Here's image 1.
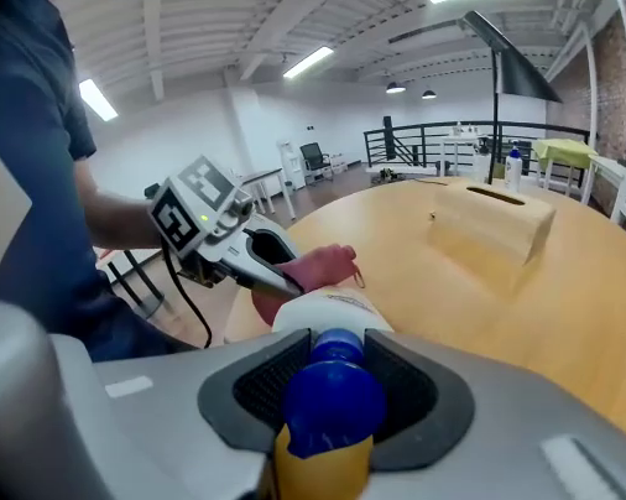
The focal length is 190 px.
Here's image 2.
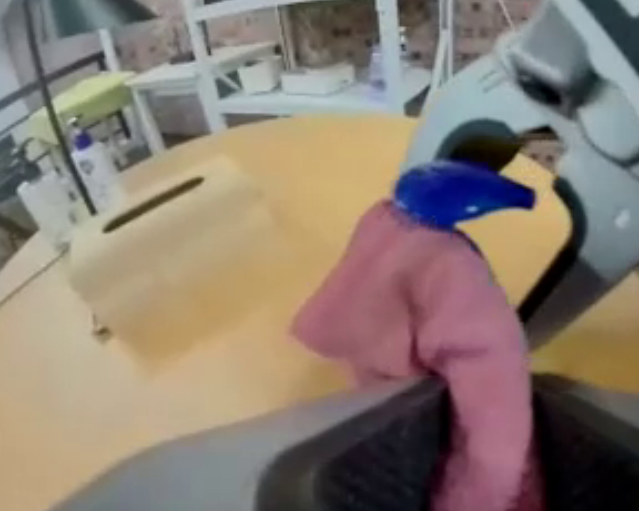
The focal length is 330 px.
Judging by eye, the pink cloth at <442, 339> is 74 millimetres from the camera.
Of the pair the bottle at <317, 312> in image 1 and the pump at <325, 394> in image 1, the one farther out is the bottle.
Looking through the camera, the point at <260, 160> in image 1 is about 3562 millimetres away.
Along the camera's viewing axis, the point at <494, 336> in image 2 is 67 millimetres out.
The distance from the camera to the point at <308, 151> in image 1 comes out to 3814 millimetres.
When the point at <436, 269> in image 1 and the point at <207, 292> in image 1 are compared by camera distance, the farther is the point at <207, 292> in image 1.
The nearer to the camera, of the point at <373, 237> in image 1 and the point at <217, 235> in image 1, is the point at <217, 235> in image 1.
